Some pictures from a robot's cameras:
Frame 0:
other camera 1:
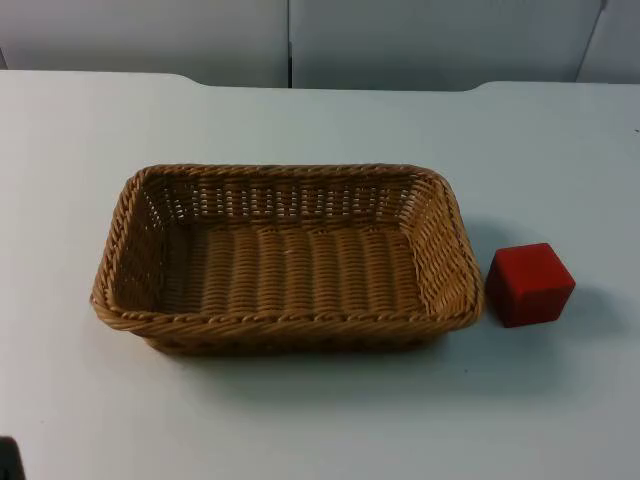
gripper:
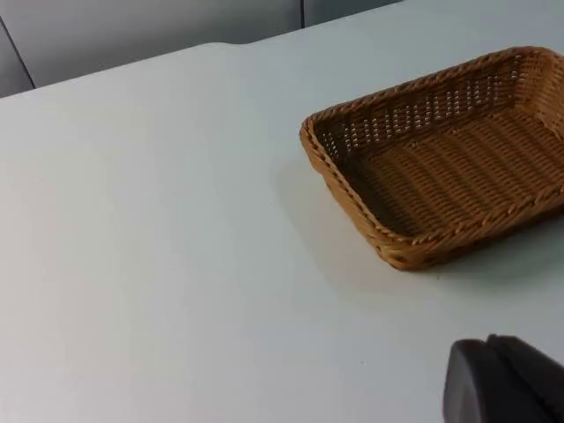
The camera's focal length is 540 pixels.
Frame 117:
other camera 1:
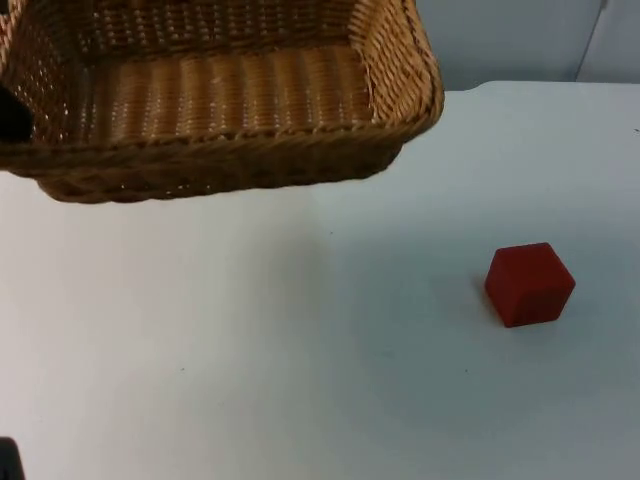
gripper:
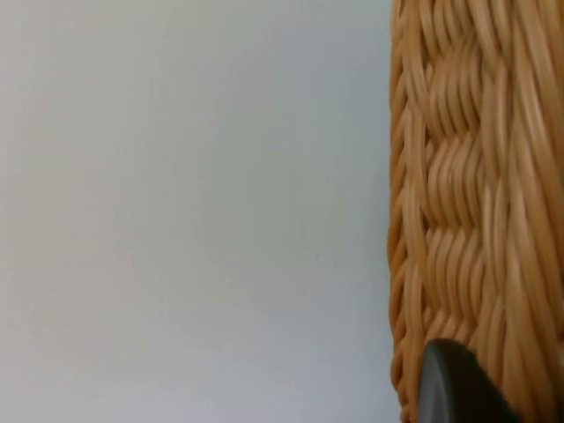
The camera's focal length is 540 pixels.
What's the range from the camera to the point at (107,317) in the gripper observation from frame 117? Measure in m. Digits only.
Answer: 0.256
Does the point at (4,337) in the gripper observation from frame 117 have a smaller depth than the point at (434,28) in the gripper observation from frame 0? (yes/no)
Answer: Yes
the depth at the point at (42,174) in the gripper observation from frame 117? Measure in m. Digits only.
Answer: 0.251
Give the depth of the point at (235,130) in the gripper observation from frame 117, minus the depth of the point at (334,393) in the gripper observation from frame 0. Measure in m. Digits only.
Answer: -0.116
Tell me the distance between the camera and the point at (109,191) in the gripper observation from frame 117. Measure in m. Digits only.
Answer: 0.265
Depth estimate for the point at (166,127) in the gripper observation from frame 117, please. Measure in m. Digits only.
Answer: 0.284
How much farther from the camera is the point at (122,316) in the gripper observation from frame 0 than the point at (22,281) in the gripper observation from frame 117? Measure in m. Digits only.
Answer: 0.235
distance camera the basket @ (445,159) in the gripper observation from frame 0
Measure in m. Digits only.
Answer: 0.572
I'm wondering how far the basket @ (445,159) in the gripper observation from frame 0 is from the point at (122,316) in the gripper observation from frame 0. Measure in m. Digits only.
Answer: 0.359
